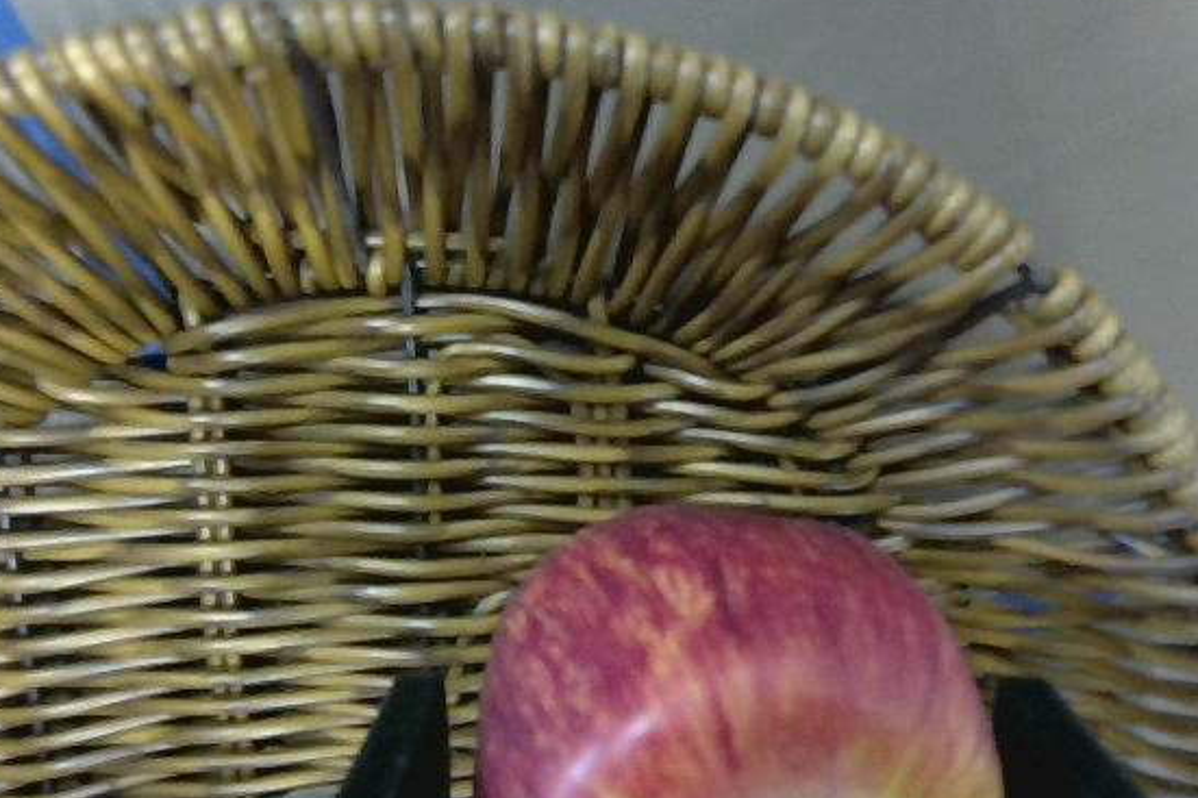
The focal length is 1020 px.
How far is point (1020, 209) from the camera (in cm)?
17.2
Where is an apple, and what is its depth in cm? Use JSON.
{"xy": [733, 716], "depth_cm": 10.5}
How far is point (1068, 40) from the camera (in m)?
0.17
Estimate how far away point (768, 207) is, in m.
0.15
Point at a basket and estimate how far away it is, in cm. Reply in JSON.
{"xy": [329, 303], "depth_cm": 16.2}
